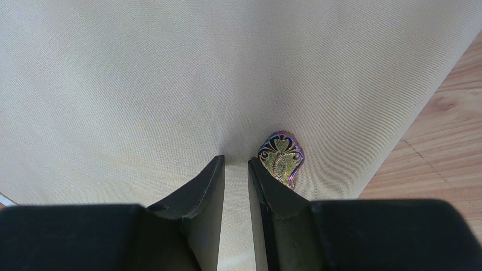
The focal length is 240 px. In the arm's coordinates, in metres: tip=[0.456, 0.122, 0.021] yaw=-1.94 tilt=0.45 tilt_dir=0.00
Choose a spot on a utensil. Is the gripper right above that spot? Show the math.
Utensil: at (281, 157)
Where the gripper would land: (238, 159)
Gap right in the image ≈ 0.026 m
Gap up in the image ≈ 0.007 m
Image right, in the arm's axes = (cos(yaw), sin(yaw)) = (cos(-1.94), sin(-1.94)) = (-0.361, -0.933)
Image up, in the arm's axes = (-sin(yaw), cos(yaw)) = (0.933, -0.361)
Move = gap right · image right + gap up · image up = 0.026 · (-0.361, -0.933) + 0.007 · (0.933, -0.361) = (-0.003, -0.027) m
New position = tip + move = (0.456, 0.122) + (-0.003, -0.027) = (0.453, 0.095) m
Distance to move = √((-0.003)² + (-0.027)²) = 0.027 m
Lined up (within 0.02 m)? 0.027 ≥ 0.02, so no
